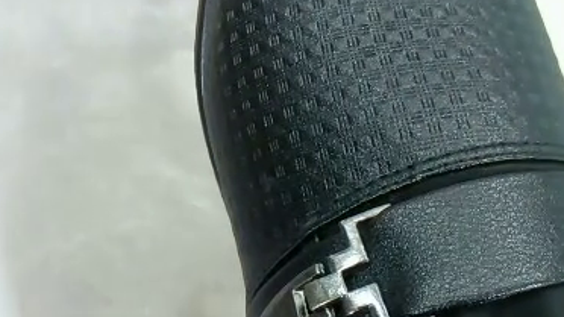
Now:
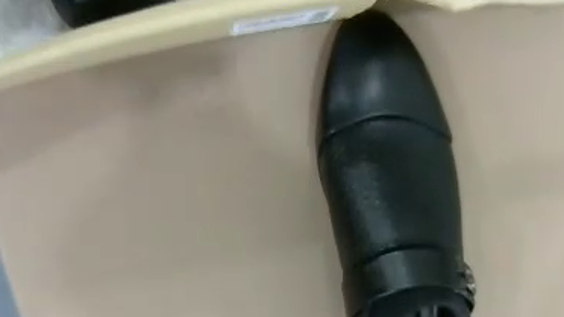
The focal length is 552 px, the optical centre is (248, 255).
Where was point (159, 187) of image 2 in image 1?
out of view
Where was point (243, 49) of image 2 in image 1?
out of view
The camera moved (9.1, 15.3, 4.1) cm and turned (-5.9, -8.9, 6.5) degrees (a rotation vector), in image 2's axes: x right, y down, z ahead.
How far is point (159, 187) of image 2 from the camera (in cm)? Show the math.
Same point in image 1: out of view, so can't triangulate
Depth ≈ 35.5 cm
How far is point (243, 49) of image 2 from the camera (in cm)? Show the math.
Same point in image 1: out of view, so can't triangulate
Depth ≈ 32.9 cm
